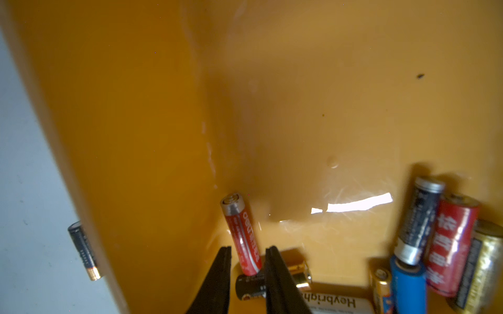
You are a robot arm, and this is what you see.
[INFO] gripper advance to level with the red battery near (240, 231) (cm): 1.2
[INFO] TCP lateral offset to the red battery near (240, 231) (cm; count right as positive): -0.5
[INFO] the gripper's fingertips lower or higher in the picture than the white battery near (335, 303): higher
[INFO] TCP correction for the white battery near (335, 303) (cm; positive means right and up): [5.3, -3.8]
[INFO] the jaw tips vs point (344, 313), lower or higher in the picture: higher
